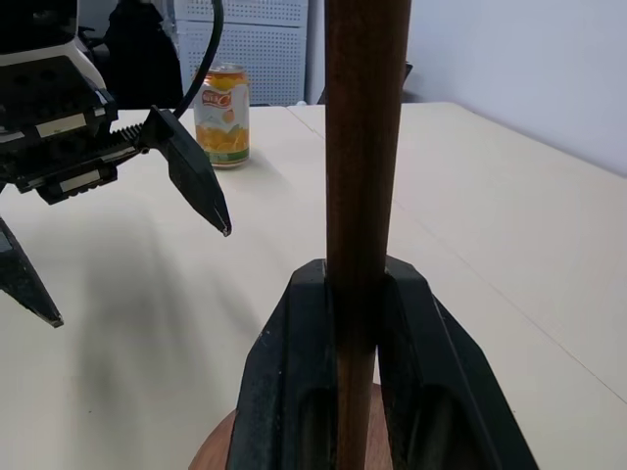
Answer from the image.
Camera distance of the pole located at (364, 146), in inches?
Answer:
2.7 in, roughly.
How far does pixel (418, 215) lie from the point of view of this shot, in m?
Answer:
Pixel (418, 215) sits about 0.383 m away.
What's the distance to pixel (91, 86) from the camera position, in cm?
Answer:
About 17.1 cm.
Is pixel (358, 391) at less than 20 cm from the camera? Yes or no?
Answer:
yes
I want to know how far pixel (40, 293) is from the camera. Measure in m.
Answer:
The depth is 0.130 m.
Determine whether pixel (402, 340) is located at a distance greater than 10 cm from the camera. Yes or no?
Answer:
no
